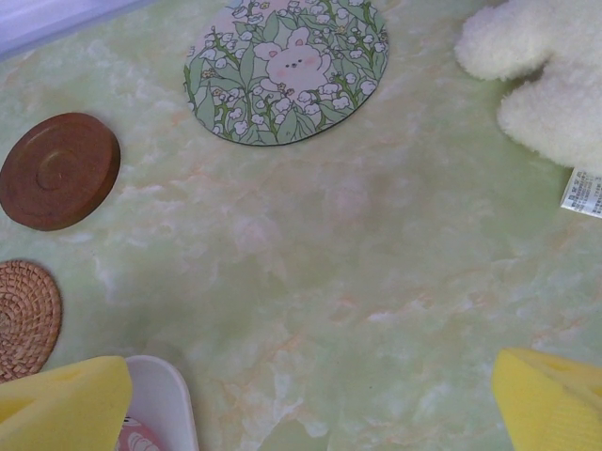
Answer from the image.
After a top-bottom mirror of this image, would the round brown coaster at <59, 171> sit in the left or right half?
Left
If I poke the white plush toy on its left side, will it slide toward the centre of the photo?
No
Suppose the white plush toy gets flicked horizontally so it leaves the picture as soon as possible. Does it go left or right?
Right
